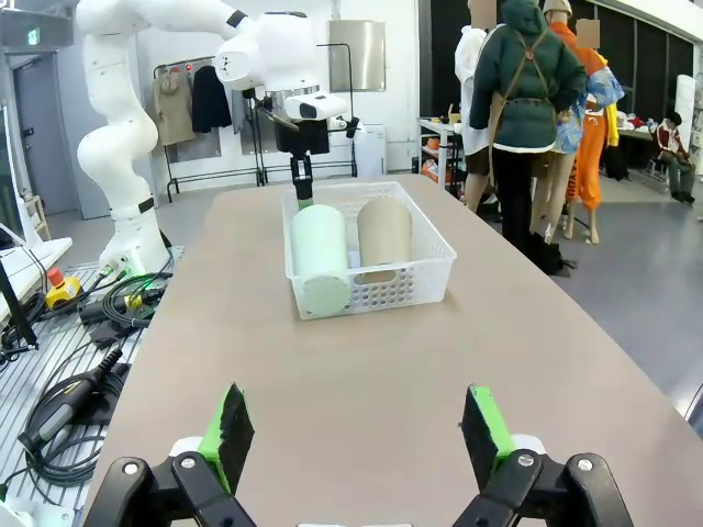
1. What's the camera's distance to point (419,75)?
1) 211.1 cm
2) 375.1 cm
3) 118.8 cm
2
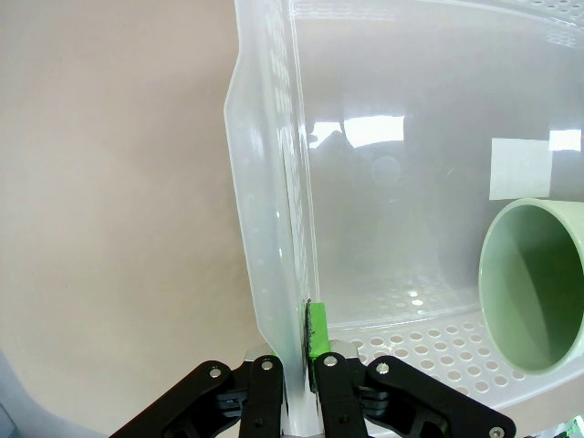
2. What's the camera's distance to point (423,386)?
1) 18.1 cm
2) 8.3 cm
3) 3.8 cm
2
